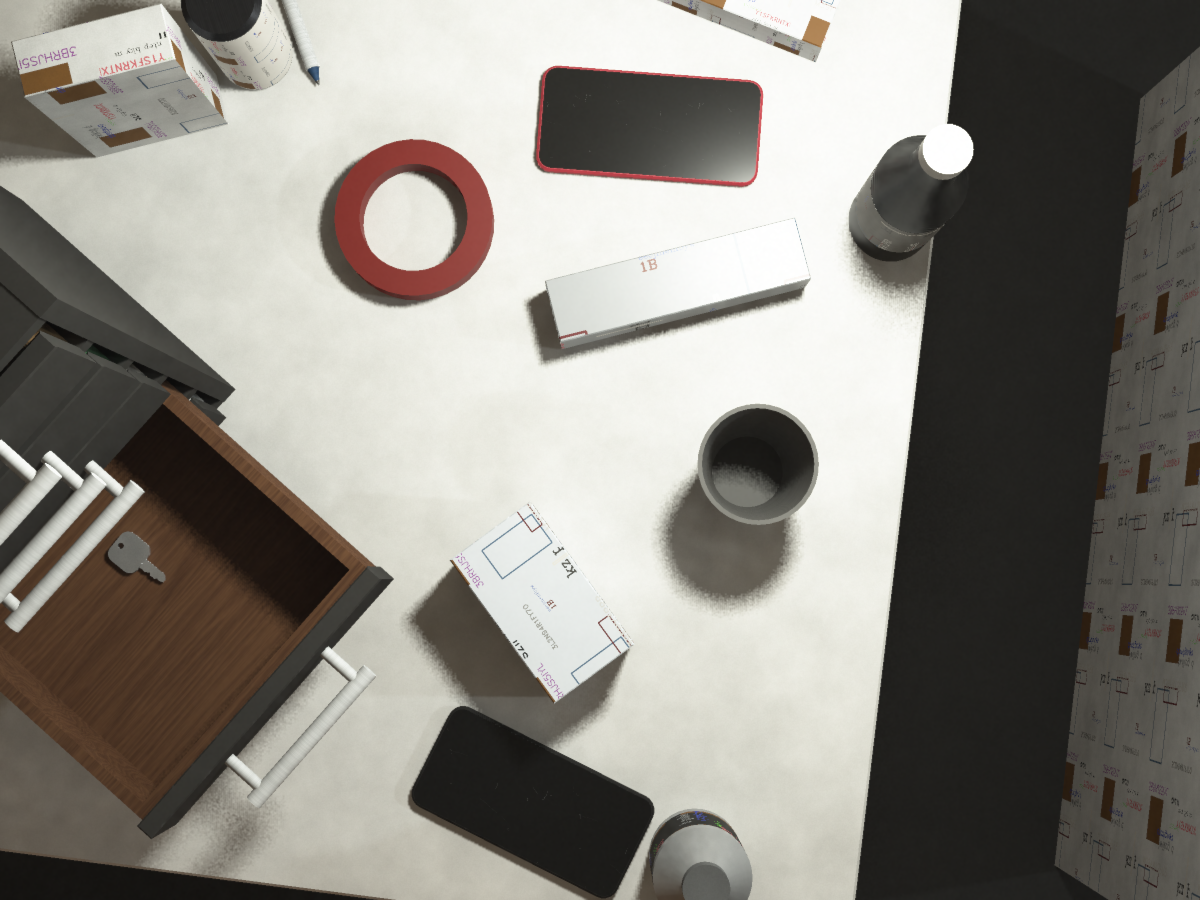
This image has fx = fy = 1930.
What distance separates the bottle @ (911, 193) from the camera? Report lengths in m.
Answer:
Maybe 1.21 meters.
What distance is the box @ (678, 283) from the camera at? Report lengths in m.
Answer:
The box @ (678, 283) sits about 1.34 meters away.
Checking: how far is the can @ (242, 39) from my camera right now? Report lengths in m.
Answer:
The can @ (242, 39) sits about 1.27 meters away.
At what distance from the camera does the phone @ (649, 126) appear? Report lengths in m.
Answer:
1.38 meters.
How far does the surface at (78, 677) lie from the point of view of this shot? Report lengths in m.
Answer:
1.26 meters, roughly.
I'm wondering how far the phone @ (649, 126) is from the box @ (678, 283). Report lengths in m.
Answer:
Around 0.12 meters.
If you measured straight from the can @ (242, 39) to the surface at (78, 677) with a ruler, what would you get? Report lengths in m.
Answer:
I'd say 0.43 meters.
